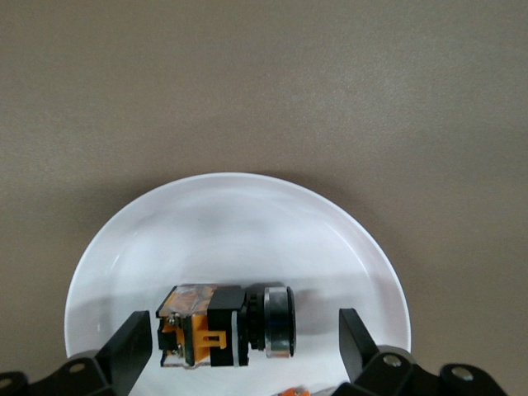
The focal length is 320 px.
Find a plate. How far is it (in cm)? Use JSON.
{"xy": [232, 228], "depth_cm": 17.5}
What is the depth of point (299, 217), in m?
0.170
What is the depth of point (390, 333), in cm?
17.3
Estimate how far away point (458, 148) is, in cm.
16.9
